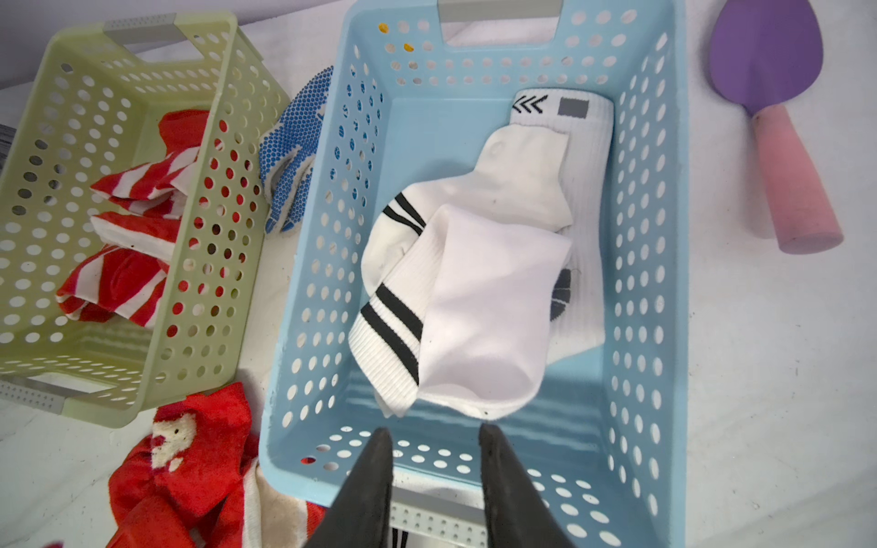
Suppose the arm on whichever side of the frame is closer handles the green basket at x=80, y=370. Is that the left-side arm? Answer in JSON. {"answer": "yes"}
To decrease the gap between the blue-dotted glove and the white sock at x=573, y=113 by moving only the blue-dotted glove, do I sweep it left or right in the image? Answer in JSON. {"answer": "right"}
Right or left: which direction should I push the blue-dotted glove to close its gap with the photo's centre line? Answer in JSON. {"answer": "right"}
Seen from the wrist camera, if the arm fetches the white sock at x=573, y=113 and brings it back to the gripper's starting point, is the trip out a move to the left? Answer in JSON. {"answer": "no"}
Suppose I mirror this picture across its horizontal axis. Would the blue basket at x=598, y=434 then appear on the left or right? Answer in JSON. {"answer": "right"}
